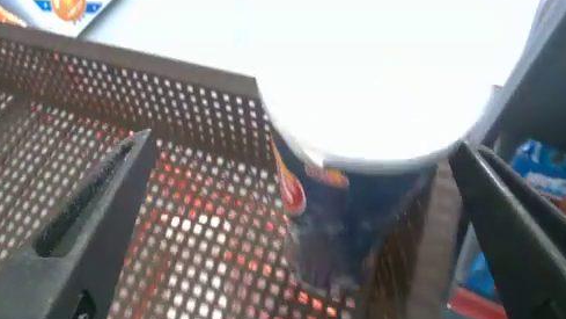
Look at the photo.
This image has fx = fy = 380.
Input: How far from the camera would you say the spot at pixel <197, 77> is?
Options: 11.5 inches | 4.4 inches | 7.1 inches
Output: 11.5 inches
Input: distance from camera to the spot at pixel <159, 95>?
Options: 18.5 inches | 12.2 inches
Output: 12.2 inches
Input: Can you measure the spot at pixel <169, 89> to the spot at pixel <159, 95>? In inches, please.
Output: 0.6 inches
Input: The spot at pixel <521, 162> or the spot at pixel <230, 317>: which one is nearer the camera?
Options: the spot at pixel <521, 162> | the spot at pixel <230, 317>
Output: the spot at pixel <230, 317>
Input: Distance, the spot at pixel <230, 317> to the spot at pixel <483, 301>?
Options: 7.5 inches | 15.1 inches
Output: 15.1 inches
